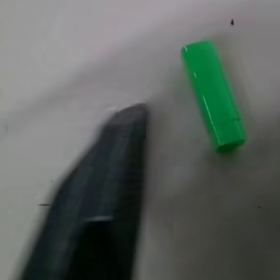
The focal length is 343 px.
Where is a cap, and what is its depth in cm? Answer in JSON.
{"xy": [212, 94], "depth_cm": 10.1}
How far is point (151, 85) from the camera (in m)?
0.114
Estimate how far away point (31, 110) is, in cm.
11.2
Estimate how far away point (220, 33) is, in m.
0.118
